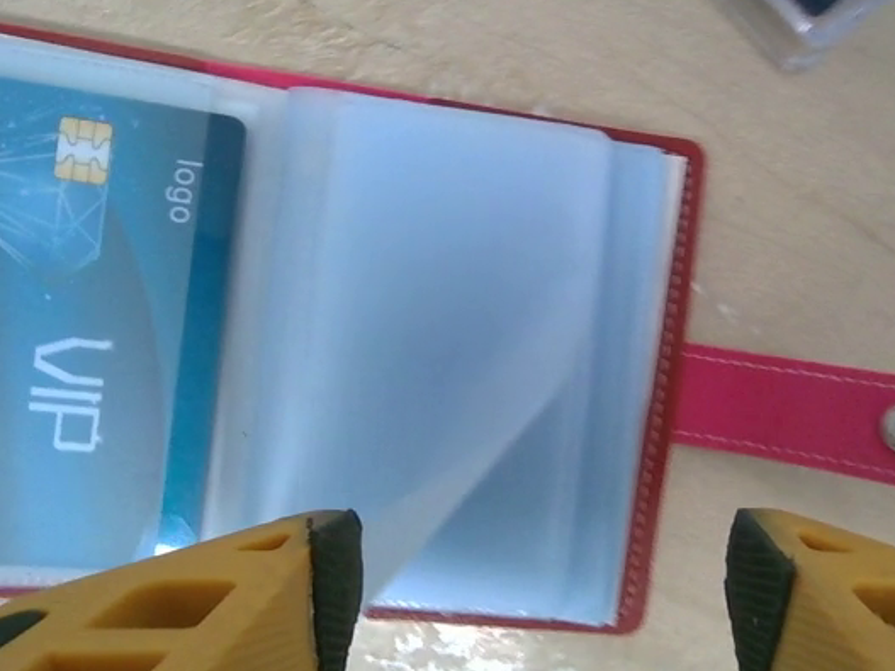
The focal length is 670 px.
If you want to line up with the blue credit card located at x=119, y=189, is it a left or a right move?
left

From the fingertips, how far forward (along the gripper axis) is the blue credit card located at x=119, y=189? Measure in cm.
4.6 cm

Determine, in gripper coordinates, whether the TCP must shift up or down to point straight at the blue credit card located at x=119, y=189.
up

